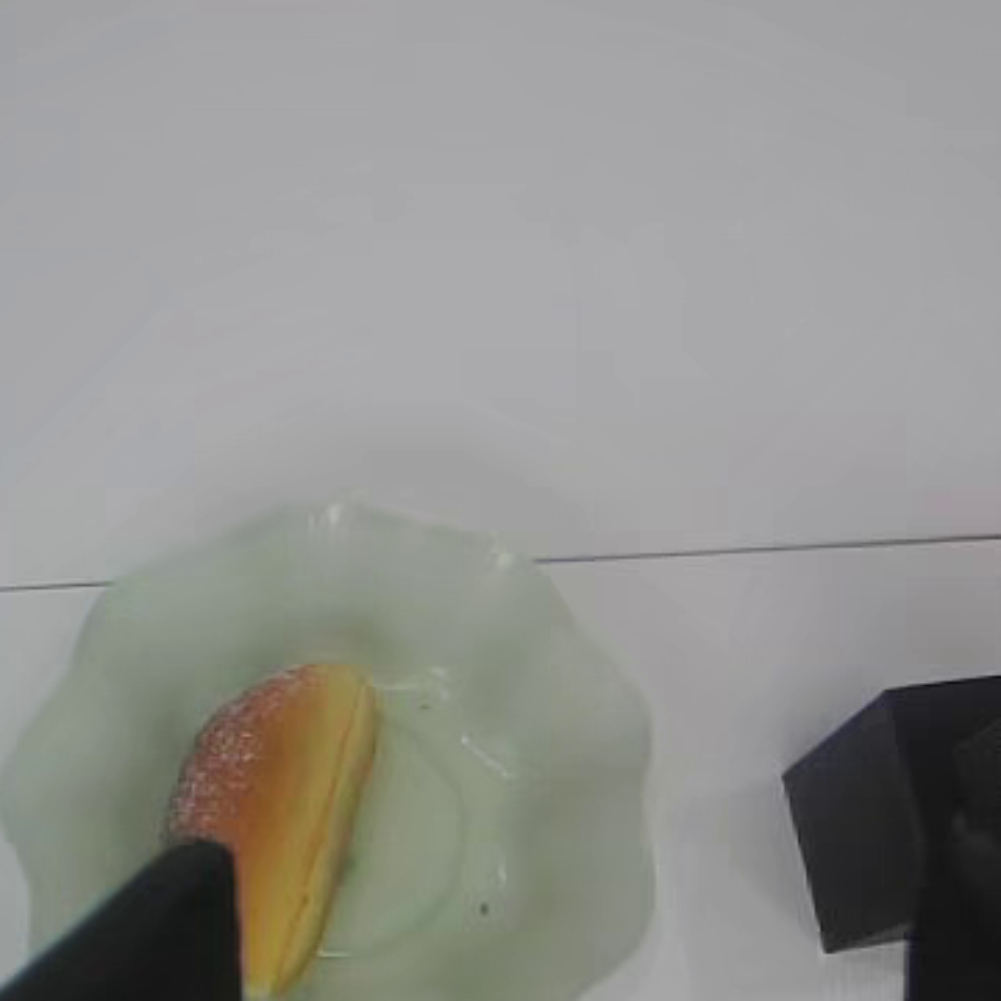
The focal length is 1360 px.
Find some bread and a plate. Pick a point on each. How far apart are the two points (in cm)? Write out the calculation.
Bread: pixel (276, 771), depth ≈ 45.8 cm
Plate: pixel (499, 885), depth ≈ 51.3 cm
Gap across the image ≈ 8.8 cm
Depth gap = 51.3 - 45.8 = 5.5 cm
Straight-line distance = √(gap across the image² + depth gap²) = √(8.8² + 5.5²) = 10.4 cm
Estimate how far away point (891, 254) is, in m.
0.671
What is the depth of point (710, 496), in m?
0.601
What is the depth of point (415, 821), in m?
0.518
